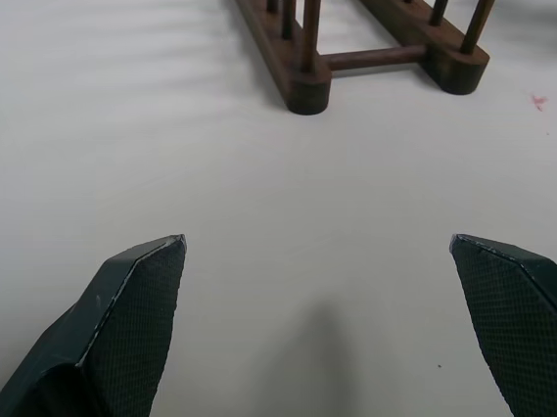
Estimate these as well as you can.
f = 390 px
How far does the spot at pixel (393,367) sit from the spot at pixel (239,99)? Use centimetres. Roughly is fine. 15 cm
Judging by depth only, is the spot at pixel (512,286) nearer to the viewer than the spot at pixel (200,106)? Yes
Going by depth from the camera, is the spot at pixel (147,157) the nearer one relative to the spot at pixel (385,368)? No
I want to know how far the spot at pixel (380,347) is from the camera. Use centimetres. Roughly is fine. 11 cm
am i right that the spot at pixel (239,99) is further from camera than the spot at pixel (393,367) Yes
